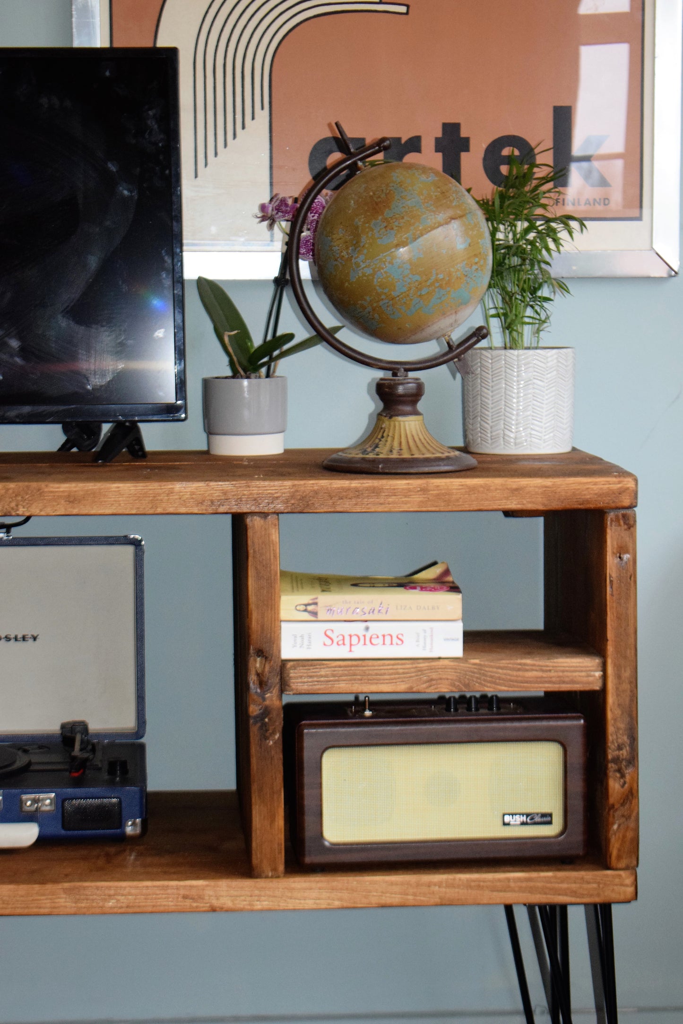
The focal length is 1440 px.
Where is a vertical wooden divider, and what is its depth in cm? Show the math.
Position in the image: (260, 688)
Endpoints: (251, 513), (263, 875)
Span in the image = √((263 − 251)² + (875 − 513)²) = 362 px
Physical span ≈ 38.4 cm
Distance = focal length × physical span / span in the image = 1440 × 38.4 / 362 = 152.8 cm
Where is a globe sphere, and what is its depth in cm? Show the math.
Position in the image: (403, 253)
Endpoints: (362, 171), (442, 335)
Span in the image = √((442 − 362)² + (335 − 171)²) = 182 px
Physical span ≈ 19.5 cm
Distance = focal length × physical span / span in the image = 1440 × 19.5 / 182 = 154.3 cm
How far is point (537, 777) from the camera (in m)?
1.575
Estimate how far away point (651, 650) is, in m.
1.922
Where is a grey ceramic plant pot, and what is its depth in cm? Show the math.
Position in the image: (245, 415)
Endpoints: (204, 405), (286, 424)
Span in the image = √((286 − 204)² + (424 − 405)²) = 84 px
Physical span ≈ 9.8 cm
Distance = focal length × physical span / span in the image = 1440 × 9.8 / 84 = 168.0 cm
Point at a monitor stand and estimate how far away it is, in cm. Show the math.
Position in the image: (109, 442)
Endpoints: (66, 437), (143, 441)
Span in the image = √((143 − 66)² + (441 − 437)²) = 77 px
Physical span ≈ 9.0 cm
Distance = focal length × physical span / span in the image = 1440 × 9.0 / 77 = 168.3 cm
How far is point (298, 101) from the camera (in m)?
1.805
